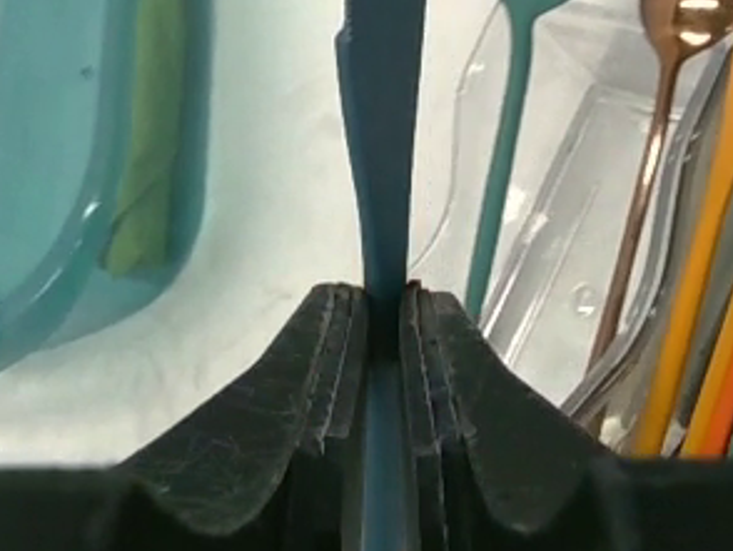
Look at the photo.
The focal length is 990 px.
<question>For this photo, is the point at (68, 360) or the dark teal knife closer to the camera?</question>
<answer>The dark teal knife</answer>
